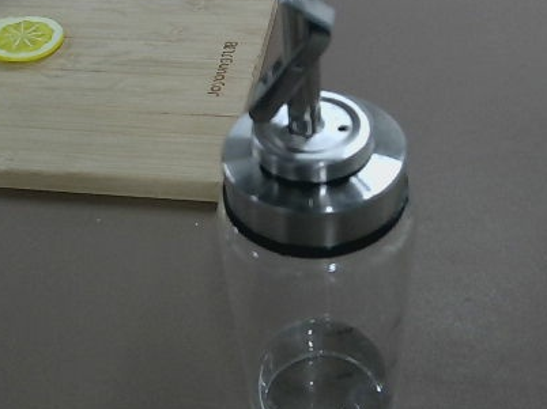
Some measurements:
Give me the depth of the spot at pixel (87, 159). Report lengths in inches. A rough figure will do. Answer in a sentence.
Answer:
It's about 16 inches away.
What depth does the camera see the spot at pixel (396, 129) at? Report lengths in inches. A rough figure will do. Answer in a sentence.
Answer:
Its depth is about 7 inches.
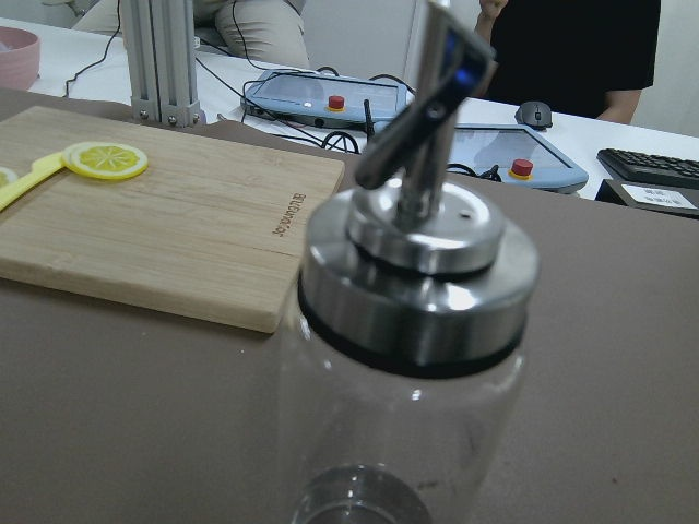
Give me the depth of the spot at pixel (236, 385). Report lengths in inches. A rough figure will do. Answer in a sentence.
Answer:
It's about 11 inches away.
What depth does the camera see the spot at pixel (326, 250) at? Report lengths in inches. A rough figure will do. Answer in a sentence.
Answer:
Its depth is about 4 inches.
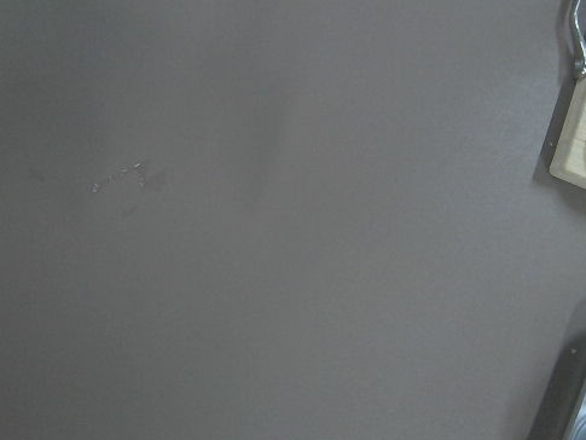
Give me the depth of the spot at pixel (137, 439). Report lengths in inches. A rough figure will do. Answer in a sentence.
Answer:
It's about 12 inches away.
What depth does the camera see the spot at pixel (499, 423) at? Report lengths in inches. A rough figure will do. Answer in a sentence.
Answer:
Its depth is about 13 inches.
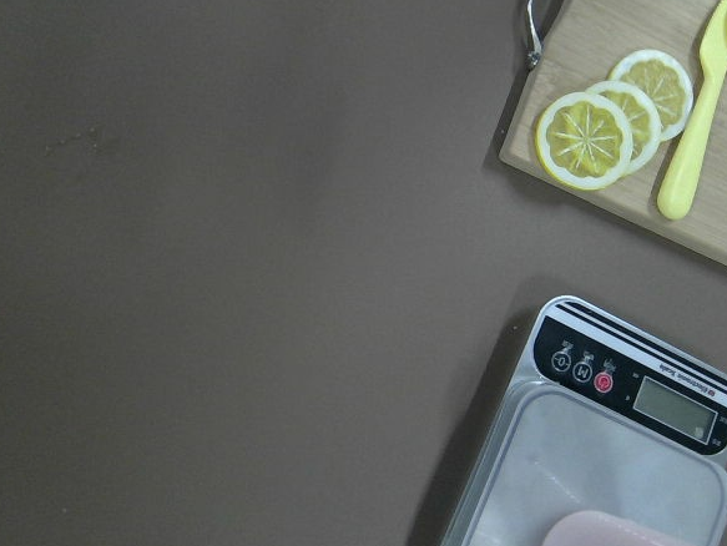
Give me the depth of the spot at pixel (616, 122). Report lengths in inches. A rough figure will do. Answer in a sentence.
Answer:
It's about 14 inches away.
What depth does the camera see the spot at pixel (437, 536) at? Report lengths in inches. A rough figure will do. Answer in a sentence.
Answer:
Its depth is about 13 inches.
